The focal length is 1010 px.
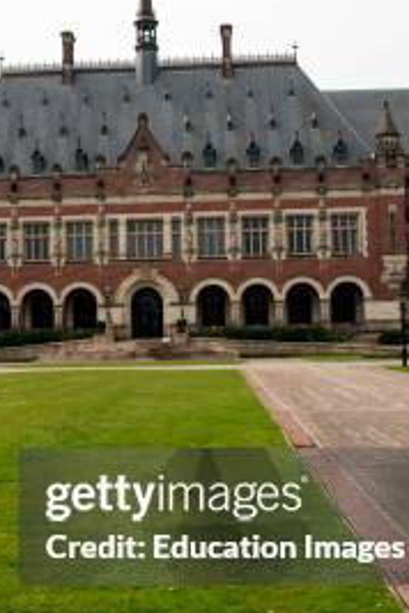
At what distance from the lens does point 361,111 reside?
233 ft

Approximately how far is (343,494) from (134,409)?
9.44 m

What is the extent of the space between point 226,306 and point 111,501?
193 feet

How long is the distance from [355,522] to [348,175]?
192ft

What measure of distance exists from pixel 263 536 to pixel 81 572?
1.85 metres

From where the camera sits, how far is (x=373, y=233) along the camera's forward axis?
217 feet

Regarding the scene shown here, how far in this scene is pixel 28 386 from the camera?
95.9 feet

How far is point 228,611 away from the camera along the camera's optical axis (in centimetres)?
713

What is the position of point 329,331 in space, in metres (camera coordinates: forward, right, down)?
(60.68, 7.37, 1.48)

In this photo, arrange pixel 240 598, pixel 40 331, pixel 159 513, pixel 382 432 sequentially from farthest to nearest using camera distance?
pixel 40 331, pixel 382 432, pixel 159 513, pixel 240 598

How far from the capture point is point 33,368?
45.9 m

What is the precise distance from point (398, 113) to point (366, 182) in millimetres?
7559

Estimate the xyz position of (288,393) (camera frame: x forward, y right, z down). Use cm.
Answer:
(2604, 212, 221)

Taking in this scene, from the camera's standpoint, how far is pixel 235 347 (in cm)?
5700

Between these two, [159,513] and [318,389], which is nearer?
[159,513]

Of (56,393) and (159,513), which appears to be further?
(56,393)

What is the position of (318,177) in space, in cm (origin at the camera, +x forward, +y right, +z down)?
(6665, 739, -844)

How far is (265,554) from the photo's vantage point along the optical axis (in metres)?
8.68

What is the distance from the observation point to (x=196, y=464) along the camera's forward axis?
10.6 meters

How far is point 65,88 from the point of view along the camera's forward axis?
71.5 metres

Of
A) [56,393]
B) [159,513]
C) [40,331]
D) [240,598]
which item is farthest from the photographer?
[40,331]

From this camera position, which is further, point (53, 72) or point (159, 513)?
point (53, 72)

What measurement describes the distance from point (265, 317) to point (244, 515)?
194 feet
